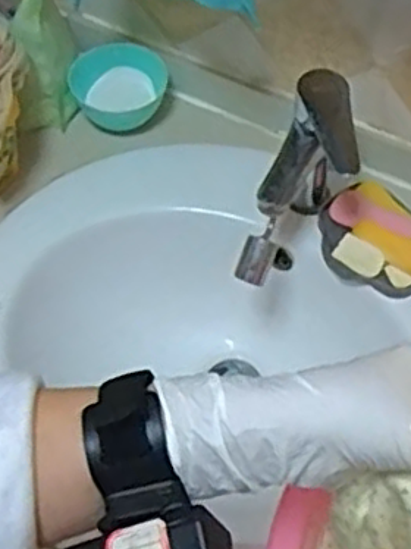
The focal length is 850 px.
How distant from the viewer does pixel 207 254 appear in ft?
2.73

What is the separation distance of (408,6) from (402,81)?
0.271 ft

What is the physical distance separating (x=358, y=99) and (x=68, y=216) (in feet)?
1.00

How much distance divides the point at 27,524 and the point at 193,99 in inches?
24.13

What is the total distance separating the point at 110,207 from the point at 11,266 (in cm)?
11.3

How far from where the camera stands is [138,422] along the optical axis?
37.4 cm

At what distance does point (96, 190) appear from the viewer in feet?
2.78

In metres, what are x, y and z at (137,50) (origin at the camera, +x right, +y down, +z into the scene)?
(-0.072, -0.235, 0.883)

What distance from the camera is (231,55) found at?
85.4 centimetres

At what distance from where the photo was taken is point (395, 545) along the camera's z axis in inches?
17.06

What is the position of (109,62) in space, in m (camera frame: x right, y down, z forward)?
(-0.101, -0.224, 0.888)

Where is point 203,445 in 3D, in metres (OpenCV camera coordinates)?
(-0.001, 0.073, 0.371)

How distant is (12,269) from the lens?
2.604 ft

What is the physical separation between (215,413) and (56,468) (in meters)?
0.07

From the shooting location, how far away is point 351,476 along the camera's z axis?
40.8 cm

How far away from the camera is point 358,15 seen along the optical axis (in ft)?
2.48

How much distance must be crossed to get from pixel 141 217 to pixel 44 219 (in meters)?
0.09

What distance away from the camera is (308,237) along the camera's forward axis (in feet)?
2.65
